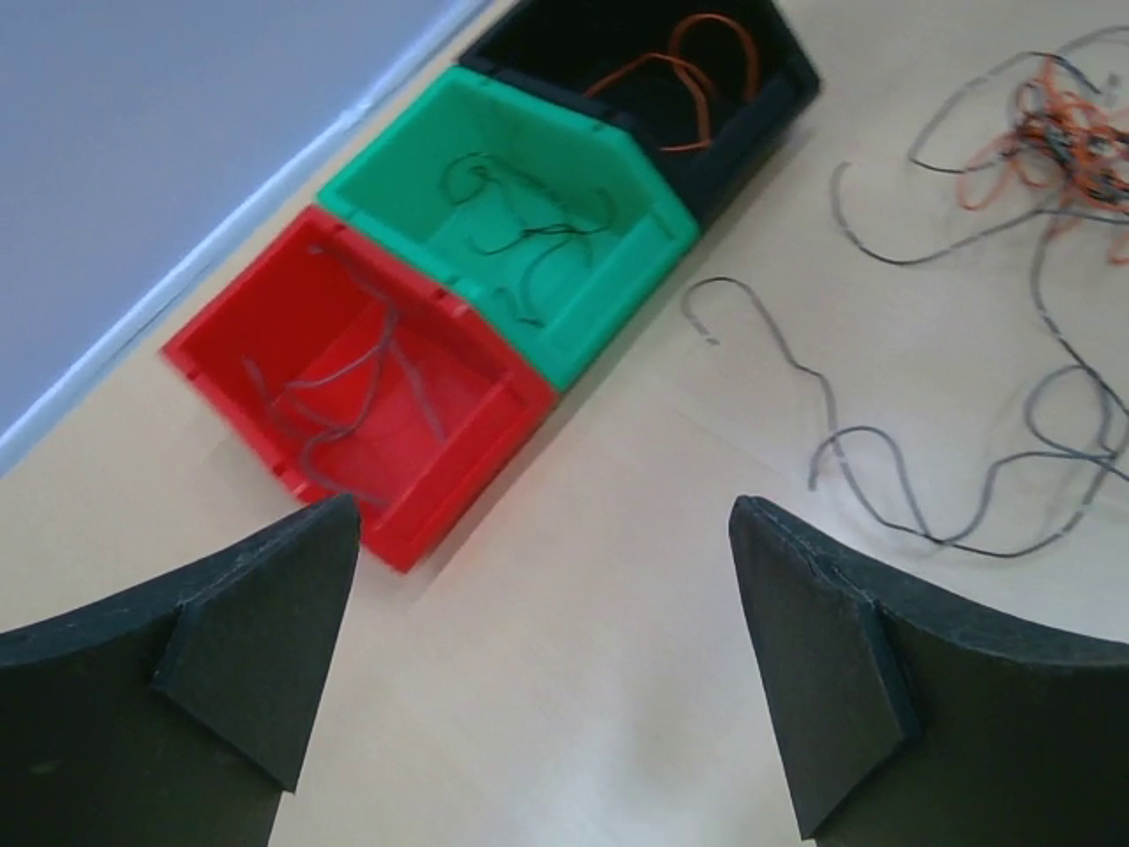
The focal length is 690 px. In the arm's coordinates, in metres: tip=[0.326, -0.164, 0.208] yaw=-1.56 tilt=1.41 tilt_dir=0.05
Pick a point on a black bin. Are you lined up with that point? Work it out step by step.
Black bin: pixel (554, 48)
Where the gripper would land if lowered straight down: (676, 671)
Gap right in the picture ~ -0.037 m
Gap up in the picture ~ 0.387 m
Picture right, in the arm's axes = (cos(yaw), sin(yaw)) = (cos(-1.56), sin(-1.56)) = (0.011, -1.000)
Picture up, in the arm's axes = (-sin(yaw), cos(yaw)) = (1.000, 0.011)
Move = gap right * picture right + gap up * picture up = -0.037 * (0.011, -1.000) + 0.387 * (1.000, 0.011) = (0.387, 0.041) m
Target = tip + move = (0.326, -0.164) + (0.387, 0.041) = (0.713, -0.123) m
Length of the move = sqrt(0.387**2 + 0.041**2) = 0.389 m
Lined up (within 0.02 m)? 0.389 >= 0.02, so no
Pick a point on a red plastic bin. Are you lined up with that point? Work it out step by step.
Red plastic bin: pixel (304, 316)
Where the gripper would land if lowered straight down: (676, 671)
Gap right in the picture ~ -0.200 m
Gap up in the picture ~ 0.209 m
Picture right, in the arm's axes = (cos(yaw), sin(yaw)) = (cos(-1.56), sin(-1.56)) = (0.011, -1.000)
Picture up, in the arm's axes = (-sin(yaw), cos(yaw)) = (1.000, 0.011)
Move = gap right * picture right + gap up * picture up = -0.200 * (0.011, -1.000) + 0.209 * (1.000, 0.011) = (0.207, 0.202) m
Target = tip + move = (0.326, -0.164) + (0.207, 0.202) = (0.533, 0.038) m
Length of the move = sqrt(0.207**2 + 0.202**2) = 0.289 m
Lined up (within 0.02 m)? 0.289 >= 0.02, so no
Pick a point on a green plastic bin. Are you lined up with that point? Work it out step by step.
Green plastic bin: pixel (515, 198)
Where the gripper would land if lowered straight down: (676, 671)
Gap right in the picture ~ -0.076 m
Gap up in the picture ~ 0.298 m
Picture right, in the arm's axes = (cos(yaw), sin(yaw)) = (cos(-1.56), sin(-1.56)) = (0.011, -1.000)
Picture up, in the arm's axes = (-sin(yaw), cos(yaw)) = (1.000, 0.011)
Move = gap right * picture right + gap up * picture up = -0.076 * (0.011, -1.000) + 0.298 * (1.000, 0.011) = (0.297, 0.079) m
Target = tip + move = (0.326, -0.164) + (0.297, 0.079) = (0.623, -0.085) m
Length of the move = sqrt(0.297**2 + 0.079**2) = 0.307 m
Lined up (within 0.02 m)? 0.307 >= 0.02, so no
